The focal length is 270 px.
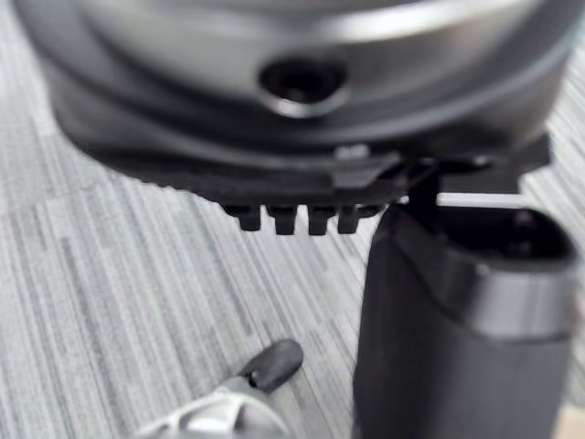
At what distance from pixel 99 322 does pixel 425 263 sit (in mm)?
628

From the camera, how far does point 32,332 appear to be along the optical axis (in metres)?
0.480

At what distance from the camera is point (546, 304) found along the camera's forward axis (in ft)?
0.115

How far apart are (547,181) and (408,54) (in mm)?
1072

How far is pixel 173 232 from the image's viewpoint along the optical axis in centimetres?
57.1

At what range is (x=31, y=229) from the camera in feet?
1.715

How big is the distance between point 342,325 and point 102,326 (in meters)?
0.463

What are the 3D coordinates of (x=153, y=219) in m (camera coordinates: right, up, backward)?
(-0.320, 0.043, -0.571)

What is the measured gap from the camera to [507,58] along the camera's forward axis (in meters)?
0.043

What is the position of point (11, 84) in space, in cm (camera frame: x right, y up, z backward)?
(-66.2, 35.1, -58.6)

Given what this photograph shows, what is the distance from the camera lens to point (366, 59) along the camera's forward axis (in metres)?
0.042

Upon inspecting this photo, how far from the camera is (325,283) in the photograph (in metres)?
0.606

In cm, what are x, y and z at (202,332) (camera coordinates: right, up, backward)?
(-20.1, -18.2, -53.4)

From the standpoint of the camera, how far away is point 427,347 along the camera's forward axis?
42 mm

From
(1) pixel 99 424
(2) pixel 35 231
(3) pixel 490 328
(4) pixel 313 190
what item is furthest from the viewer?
(2) pixel 35 231

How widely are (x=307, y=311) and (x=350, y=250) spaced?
0.173m

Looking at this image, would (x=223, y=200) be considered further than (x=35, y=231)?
No

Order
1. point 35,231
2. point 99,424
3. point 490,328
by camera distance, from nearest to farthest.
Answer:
point 490,328
point 99,424
point 35,231

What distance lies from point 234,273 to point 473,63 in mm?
568

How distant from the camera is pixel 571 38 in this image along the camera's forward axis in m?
0.044

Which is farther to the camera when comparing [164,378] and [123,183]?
[123,183]

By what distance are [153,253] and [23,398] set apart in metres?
0.313

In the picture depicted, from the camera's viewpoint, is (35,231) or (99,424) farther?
(35,231)
